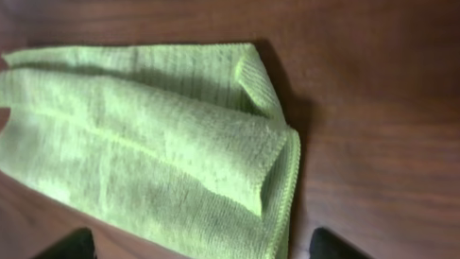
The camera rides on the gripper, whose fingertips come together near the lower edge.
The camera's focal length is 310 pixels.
In 3D, how far are the fingertips from the lime-green cloth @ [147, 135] (inches)? 4.7 inches
